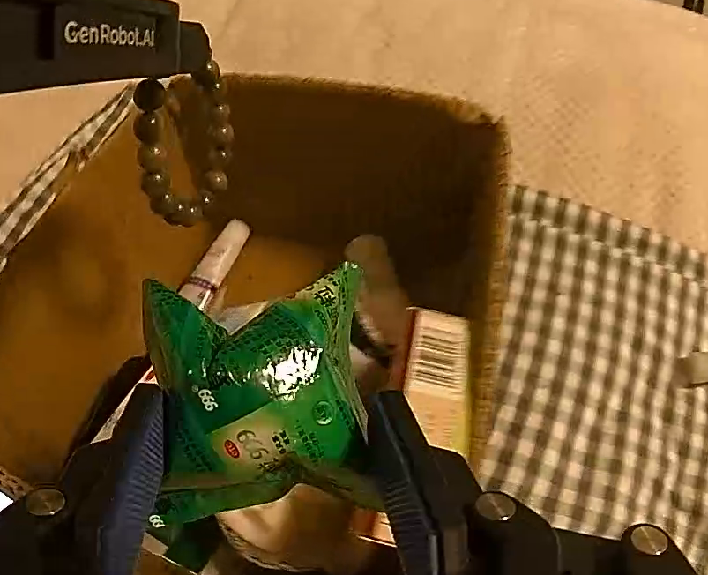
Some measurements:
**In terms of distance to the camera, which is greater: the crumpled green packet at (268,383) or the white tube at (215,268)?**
the white tube

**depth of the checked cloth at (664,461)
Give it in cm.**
31 cm

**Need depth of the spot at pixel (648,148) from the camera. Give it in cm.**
42 cm

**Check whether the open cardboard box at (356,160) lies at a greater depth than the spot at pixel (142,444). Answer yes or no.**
yes

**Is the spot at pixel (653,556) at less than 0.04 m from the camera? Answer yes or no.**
no

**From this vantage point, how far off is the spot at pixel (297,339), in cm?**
11 cm

